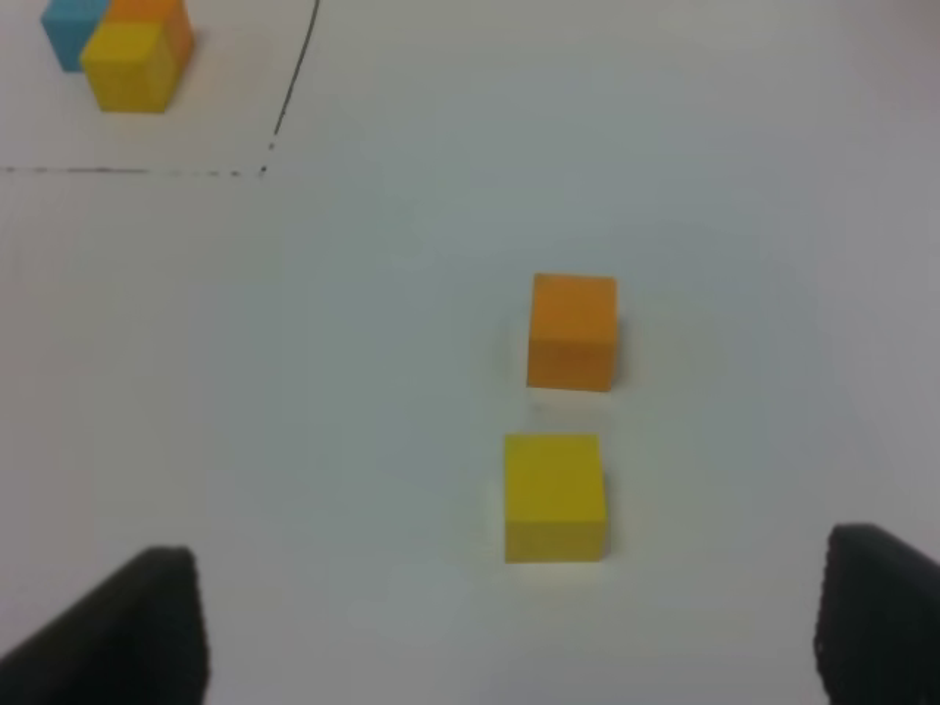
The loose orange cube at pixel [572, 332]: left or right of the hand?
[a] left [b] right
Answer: b
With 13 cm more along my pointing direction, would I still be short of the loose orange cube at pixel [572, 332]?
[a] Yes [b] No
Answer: a
